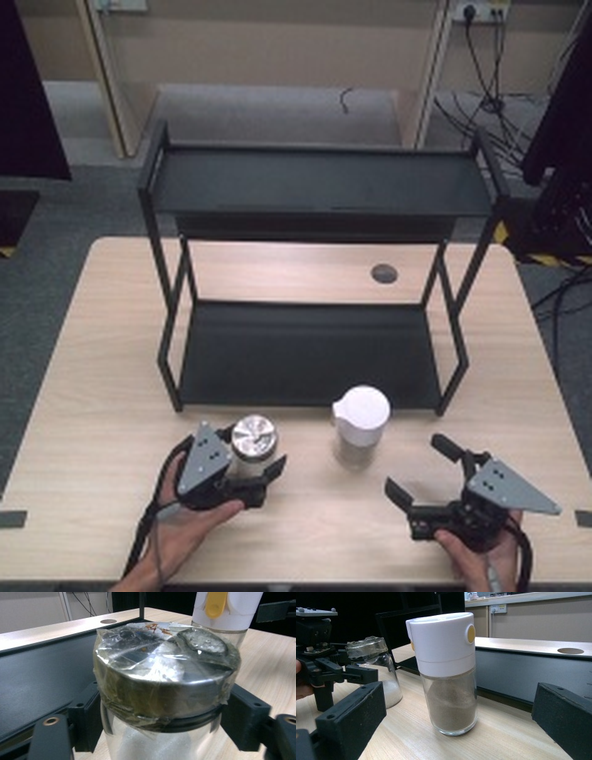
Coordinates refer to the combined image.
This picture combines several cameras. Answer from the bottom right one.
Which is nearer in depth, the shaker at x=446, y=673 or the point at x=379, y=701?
the point at x=379, y=701
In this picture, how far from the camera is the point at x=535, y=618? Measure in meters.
roughly 1.35 m
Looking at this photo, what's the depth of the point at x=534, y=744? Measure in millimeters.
roughly 166 mm
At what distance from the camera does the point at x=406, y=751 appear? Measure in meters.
roughly 0.18 m
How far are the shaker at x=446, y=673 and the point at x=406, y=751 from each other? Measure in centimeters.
roughly 11 cm
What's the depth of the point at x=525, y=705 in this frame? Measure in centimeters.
roughly 20 cm
